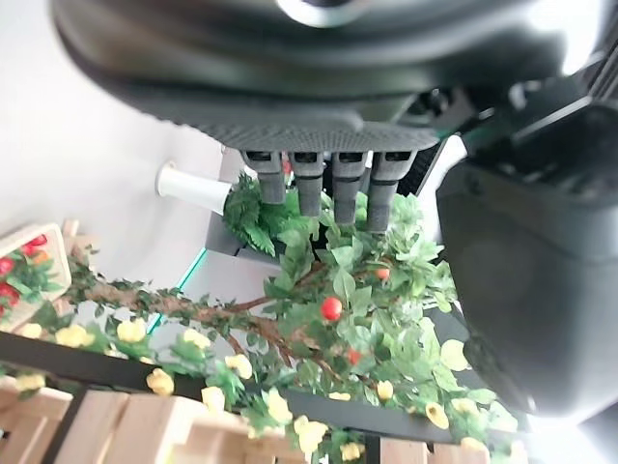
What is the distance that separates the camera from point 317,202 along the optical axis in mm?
170

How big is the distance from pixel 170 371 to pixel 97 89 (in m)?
1.378

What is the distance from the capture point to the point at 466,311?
0.102 meters

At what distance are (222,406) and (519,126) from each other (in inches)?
15.01

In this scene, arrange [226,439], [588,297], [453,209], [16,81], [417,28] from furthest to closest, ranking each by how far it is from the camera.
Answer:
[16,81], [226,439], [453,209], [588,297], [417,28]

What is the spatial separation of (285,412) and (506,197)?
1.205 ft

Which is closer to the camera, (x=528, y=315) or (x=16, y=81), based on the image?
(x=528, y=315)

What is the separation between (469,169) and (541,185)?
19 mm

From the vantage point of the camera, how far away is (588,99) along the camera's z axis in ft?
0.209

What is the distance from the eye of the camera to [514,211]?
0.231ft

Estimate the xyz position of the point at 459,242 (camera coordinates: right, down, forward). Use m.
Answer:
(0.042, 0.001, 0.092)

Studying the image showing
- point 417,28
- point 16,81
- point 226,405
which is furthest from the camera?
point 16,81

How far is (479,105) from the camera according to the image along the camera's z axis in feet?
0.196

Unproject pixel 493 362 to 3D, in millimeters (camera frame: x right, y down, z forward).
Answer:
(55, 40, 97)

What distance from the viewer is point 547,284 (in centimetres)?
7.1

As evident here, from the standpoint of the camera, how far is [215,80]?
5.0 centimetres

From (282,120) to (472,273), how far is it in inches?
2.80

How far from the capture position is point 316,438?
0.362 metres

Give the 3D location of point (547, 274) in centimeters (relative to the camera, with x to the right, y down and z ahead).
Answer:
(5.2, 0.8, 7.0)

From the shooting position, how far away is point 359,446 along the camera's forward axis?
1.251 feet

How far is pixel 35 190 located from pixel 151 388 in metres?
1.137

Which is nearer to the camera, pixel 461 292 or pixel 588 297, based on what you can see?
pixel 588 297
